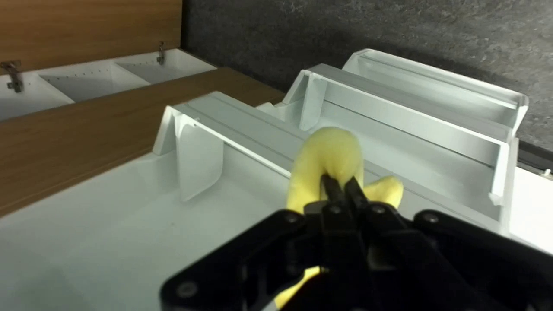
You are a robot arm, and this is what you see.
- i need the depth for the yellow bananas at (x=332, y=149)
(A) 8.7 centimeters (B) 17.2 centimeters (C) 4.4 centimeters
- (B)
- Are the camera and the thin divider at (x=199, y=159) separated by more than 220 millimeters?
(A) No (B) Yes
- (B)
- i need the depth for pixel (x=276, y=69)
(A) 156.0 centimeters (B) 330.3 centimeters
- (A)
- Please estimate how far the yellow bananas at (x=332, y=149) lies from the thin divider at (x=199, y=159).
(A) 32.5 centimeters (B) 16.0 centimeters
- (A)
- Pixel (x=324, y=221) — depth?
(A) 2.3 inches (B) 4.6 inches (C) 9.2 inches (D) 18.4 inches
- (B)
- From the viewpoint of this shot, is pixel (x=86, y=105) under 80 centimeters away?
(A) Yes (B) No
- (B)
